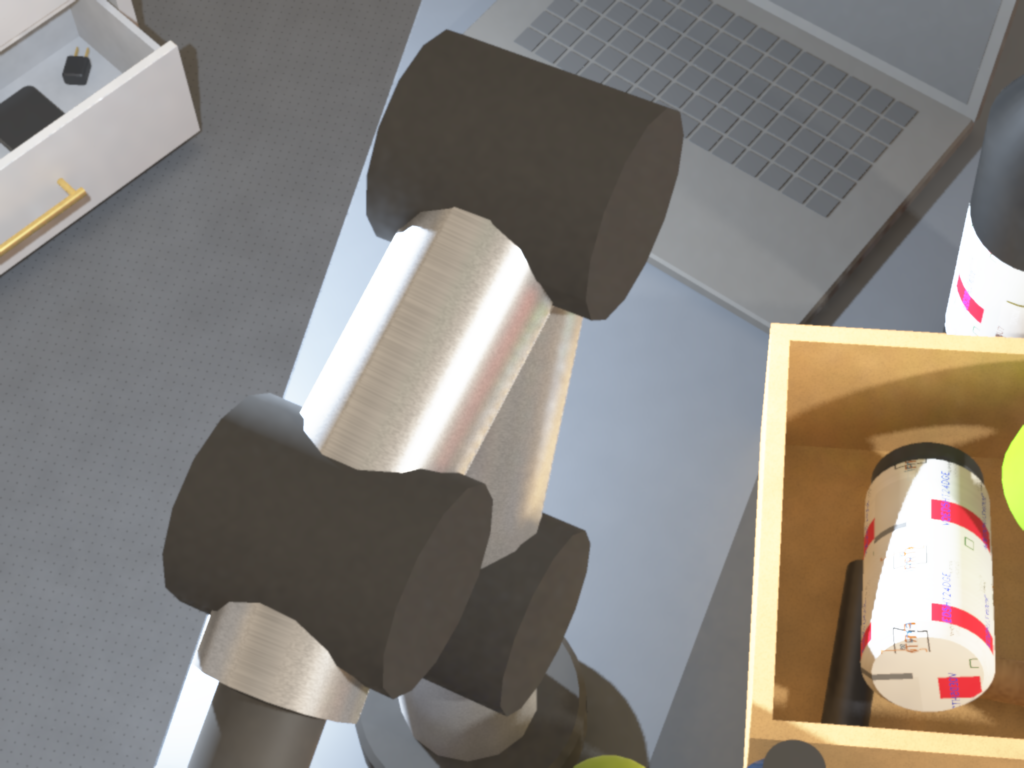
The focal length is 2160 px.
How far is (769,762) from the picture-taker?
3.371ft

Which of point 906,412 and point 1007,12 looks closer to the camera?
point 906,412

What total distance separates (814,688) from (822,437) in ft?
0.540

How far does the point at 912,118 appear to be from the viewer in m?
1.471

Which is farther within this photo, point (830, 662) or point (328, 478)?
point (830, 662)

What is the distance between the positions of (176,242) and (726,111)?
3.507 ft

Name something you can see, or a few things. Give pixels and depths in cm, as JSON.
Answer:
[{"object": "laptop", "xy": [779, 122], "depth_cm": 147.4}]

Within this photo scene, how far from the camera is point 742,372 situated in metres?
1.382

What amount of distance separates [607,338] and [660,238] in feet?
0.263

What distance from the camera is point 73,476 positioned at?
2.256 metres

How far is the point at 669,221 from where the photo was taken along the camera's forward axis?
1434 mm

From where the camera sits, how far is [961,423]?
1.305 metres

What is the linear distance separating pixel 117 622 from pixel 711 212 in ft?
3.160

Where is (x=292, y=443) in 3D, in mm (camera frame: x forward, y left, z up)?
(933, 95, -26)

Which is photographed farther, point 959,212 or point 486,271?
point 959,212

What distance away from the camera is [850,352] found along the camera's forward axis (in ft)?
4.113

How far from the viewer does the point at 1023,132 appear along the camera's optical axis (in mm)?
1157

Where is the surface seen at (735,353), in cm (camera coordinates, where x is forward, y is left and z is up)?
(139.0, -14.4, 2.0)
